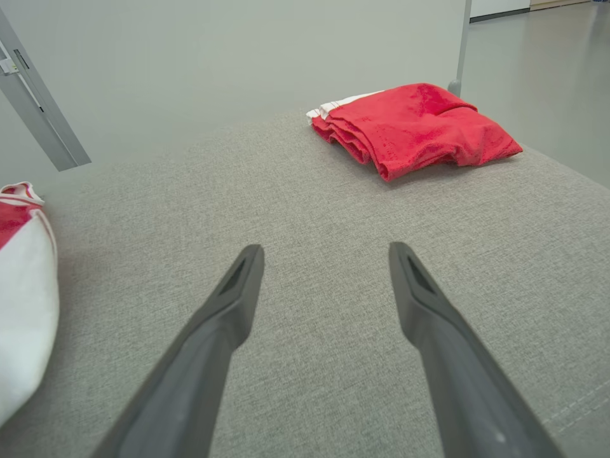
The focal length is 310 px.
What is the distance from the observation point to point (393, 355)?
0.572ft

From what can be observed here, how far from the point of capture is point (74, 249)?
0.866 ft

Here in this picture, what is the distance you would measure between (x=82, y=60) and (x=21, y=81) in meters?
0.12

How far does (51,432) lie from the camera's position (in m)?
0.16

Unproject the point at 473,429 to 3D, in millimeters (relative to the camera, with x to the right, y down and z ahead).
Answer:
(33, 40, 61)

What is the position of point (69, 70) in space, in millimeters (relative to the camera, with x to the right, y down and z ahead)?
(-459, -308, 603)

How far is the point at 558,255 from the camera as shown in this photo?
20.9 centimetres

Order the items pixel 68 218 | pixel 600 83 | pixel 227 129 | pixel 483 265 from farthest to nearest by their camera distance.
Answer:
pixel 600 83 → pixel 227 129 → pixel 68 218 → pixel 483 265

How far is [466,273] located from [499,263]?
1.04 inches

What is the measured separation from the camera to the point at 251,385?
17.0 centimetres

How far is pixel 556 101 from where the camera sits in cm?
171.3

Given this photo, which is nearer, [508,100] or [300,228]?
[300,228]

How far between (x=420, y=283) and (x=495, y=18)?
14.196 feet

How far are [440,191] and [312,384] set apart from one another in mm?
188

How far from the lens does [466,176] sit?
280mm

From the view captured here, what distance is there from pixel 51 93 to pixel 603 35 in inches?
147.85

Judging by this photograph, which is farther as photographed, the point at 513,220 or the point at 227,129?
the point at 227,129

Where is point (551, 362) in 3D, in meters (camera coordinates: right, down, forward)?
(0.135, 0.073, 0.164)

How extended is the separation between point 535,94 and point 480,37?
1.35 m

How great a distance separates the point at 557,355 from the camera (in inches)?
6.56

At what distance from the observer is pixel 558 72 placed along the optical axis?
2.00 m

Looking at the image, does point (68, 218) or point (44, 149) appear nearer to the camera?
point (68, 218)

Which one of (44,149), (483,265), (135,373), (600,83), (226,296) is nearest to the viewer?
(226,296)
